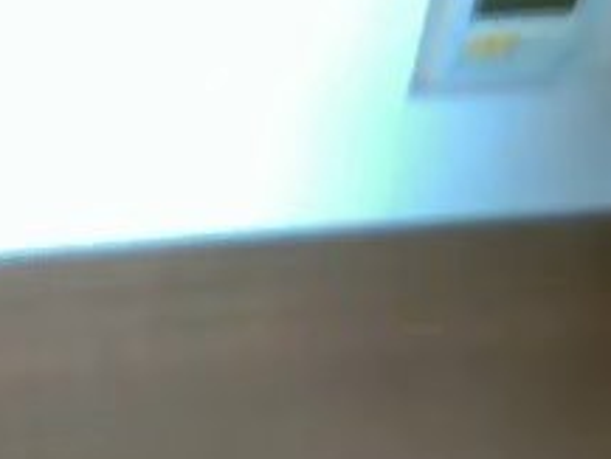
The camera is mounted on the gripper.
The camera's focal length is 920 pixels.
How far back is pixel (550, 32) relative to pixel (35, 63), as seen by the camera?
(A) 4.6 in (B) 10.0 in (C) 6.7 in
A

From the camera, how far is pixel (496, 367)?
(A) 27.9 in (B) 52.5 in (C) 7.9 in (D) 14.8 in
A

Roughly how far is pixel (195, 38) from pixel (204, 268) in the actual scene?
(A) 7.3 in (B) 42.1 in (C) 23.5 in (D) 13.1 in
A

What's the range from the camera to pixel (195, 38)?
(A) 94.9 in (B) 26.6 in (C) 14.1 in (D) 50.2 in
B

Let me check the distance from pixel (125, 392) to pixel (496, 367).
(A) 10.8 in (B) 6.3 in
A

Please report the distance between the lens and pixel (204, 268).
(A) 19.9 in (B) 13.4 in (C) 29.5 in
C

